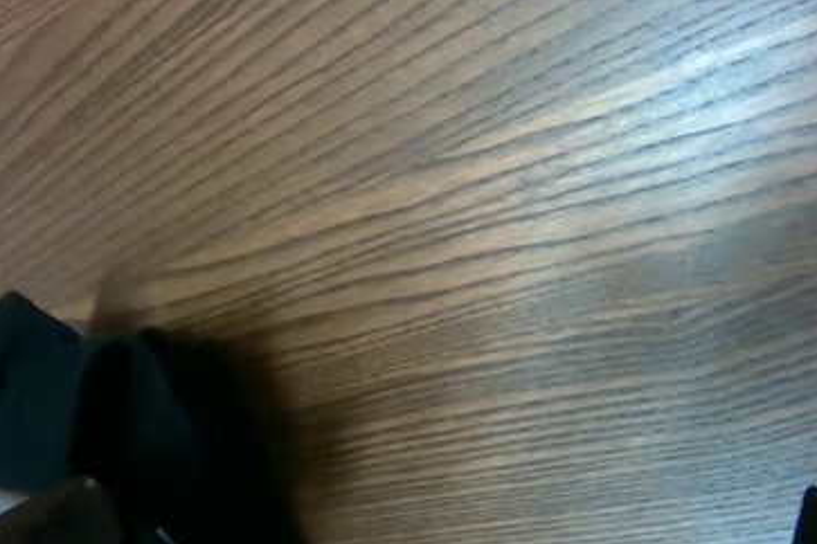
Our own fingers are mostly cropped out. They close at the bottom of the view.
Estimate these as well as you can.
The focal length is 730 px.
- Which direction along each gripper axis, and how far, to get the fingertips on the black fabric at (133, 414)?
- left 0.116m / down 0.090m / forward 0.139m
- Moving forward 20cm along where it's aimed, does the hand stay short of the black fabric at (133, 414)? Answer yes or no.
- no
